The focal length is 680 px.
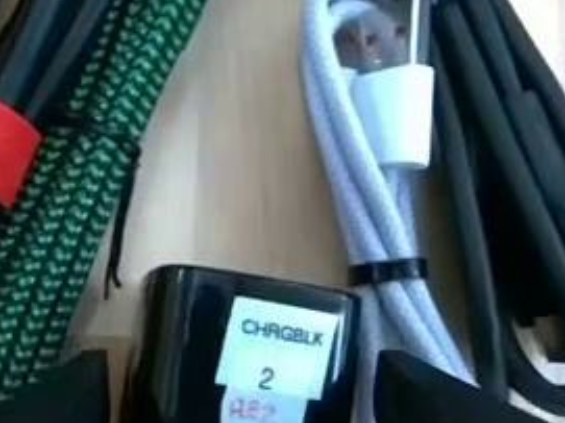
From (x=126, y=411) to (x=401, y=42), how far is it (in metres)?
0.078

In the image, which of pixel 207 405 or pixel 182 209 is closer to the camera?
pixel 207 405

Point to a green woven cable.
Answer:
[69,226]

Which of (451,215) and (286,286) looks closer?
(286,286)

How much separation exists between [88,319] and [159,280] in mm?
27

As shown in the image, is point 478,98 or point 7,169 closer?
point 7,169

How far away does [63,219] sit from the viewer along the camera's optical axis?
0.328 ft

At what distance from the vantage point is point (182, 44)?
0.113m

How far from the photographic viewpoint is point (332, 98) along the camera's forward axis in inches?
4.63

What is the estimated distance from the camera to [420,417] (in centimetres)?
9.0

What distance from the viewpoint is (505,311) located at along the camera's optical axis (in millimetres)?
124

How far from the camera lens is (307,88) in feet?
0.396

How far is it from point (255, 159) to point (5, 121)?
1.93 inches

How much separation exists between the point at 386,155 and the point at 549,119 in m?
0.032

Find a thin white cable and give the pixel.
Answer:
(380,196)

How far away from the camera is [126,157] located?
10.7cm

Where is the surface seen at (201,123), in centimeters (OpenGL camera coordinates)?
(-1.6, 1.6, -12.7)

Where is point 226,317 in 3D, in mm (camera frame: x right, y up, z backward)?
(-8, -14, -91)

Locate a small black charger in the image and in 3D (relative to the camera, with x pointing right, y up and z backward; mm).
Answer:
(232, 413), at (-7, -27, -89)

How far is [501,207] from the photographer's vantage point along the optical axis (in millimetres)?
122
